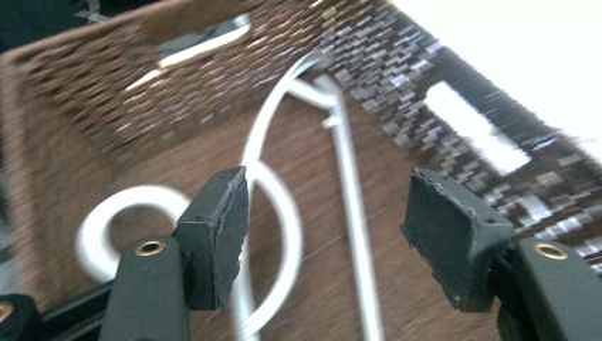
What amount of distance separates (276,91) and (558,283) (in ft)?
0.912

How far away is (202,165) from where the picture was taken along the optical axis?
0.291 m

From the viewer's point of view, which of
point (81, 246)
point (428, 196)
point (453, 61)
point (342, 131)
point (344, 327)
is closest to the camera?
point (428, 196)

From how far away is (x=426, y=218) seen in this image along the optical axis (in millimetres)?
90

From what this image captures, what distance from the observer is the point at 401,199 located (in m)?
0.273

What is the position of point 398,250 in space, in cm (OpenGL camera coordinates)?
(7.9, -6.5, -25.1)

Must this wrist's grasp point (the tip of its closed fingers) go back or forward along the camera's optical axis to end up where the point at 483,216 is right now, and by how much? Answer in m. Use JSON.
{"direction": "back", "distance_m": 0.042}

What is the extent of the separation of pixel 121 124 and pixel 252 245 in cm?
16.2

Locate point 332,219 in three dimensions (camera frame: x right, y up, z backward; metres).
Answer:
(0.027, -0.042, -0.266)

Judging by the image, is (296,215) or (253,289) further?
(296,215)

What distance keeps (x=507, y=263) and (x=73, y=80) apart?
28.7 cm

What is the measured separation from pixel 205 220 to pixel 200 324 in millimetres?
198

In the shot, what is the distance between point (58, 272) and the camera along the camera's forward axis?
5.80 inches

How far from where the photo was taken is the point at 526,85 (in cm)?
34.6

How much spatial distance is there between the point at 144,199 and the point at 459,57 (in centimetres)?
22.9

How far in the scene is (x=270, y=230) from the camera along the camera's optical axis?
26.3cm

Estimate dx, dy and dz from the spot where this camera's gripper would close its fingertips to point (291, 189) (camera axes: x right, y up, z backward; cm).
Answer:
(-1.8, -1.0, -16.6)

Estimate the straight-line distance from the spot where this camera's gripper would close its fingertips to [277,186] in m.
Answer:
0.141

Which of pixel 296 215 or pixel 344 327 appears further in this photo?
pixel 296 215

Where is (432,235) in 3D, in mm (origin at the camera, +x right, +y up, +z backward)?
(37, -18, -88)

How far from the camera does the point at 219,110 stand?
12.67 inches

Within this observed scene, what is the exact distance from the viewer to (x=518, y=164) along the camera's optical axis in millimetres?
192

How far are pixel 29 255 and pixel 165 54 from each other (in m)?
0.189

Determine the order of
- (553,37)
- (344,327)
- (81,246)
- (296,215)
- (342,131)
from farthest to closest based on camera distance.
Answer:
(553,37)
(342,131)
(296,215)
(344,327)
(81,246)

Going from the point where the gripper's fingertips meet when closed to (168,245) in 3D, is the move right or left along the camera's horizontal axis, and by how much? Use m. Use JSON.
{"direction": "left", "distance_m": 0.038}

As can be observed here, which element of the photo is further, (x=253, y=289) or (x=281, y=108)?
(x=281, y=108)

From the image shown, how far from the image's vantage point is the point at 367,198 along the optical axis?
0.274 meters
